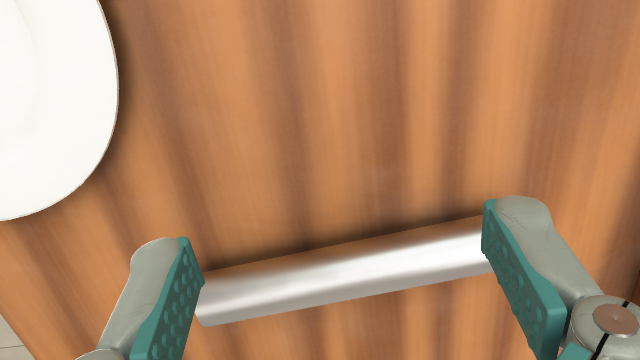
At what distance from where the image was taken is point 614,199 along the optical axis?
27.1 cm

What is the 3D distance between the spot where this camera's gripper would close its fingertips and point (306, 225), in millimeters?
158

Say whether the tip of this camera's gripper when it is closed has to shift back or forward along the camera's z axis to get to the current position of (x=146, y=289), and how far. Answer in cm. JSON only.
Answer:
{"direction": "back", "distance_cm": 1.8}

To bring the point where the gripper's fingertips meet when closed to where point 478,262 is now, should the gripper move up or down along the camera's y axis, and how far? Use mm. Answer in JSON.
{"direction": "down", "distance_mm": 29}

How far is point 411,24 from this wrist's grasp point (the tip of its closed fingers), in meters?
0.131

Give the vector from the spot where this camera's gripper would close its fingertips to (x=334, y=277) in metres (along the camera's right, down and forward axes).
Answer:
(0.004, 0.038, 0.142)

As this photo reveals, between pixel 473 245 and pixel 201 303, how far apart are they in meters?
0.152

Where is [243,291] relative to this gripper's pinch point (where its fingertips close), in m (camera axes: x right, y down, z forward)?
(-0.047, 0.047, 0.148)

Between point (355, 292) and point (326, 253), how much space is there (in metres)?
0.027

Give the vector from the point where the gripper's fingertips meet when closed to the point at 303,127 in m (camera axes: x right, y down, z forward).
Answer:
(-0.012, -0.041, 0.122)

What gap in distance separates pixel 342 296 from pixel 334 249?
26mm

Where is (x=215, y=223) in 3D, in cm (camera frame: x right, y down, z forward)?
(-6.0, 2.5, 27.4)

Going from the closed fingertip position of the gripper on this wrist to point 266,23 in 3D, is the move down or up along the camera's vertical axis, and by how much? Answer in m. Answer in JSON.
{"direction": "up", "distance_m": 0.084}

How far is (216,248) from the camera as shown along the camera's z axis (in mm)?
285

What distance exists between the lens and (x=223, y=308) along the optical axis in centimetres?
26.9

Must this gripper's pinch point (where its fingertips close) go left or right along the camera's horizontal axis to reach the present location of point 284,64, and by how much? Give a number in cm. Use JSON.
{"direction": "left", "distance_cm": 2.1}

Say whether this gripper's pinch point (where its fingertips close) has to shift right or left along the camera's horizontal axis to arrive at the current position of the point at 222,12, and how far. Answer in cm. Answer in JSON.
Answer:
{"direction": "left", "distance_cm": 4.7}

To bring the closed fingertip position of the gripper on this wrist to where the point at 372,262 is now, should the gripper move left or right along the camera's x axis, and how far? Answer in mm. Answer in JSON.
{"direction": "right", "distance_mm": 24}

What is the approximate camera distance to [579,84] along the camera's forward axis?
0.758 ft

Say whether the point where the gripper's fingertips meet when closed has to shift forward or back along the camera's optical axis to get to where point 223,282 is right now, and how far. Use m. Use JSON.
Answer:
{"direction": "forward", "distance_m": 0.153}
